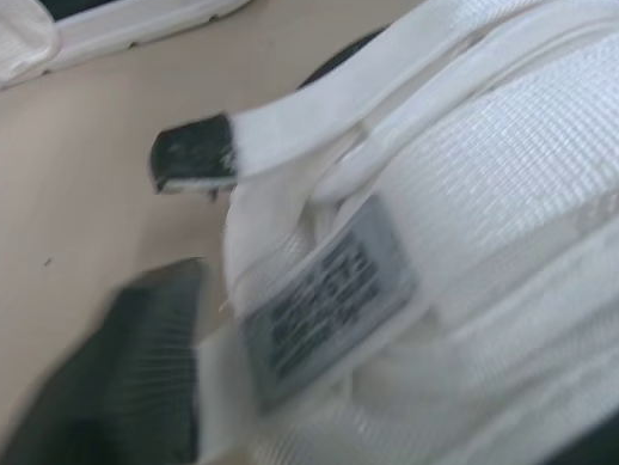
depth of the spot at pixel (422, 79)
A: 9 centimeters B: 19 centimeters
-> A
how far between the spot at pixel (73, 65) and the spot at pixel (519, 288)
A: 12 centimeters B: 23 centimeters
-> B
Which is the far one, the spot at pixel (83, 0) or the spot at pixel (564, 271)?
A: the spot at pixel (564, 271) B: the spot at pixel (83, 0)
-> B
Tell me if the spot at pixel (73, 65) is farther away than the spot at pixel (519, 288).
A: Yes B: No
-> A
How far off is the grey label near (326, 300) from the spot at pixel (83, 0)?
A: 39 centimeters B: 20 centimeters C: 77 centimeters
-> B
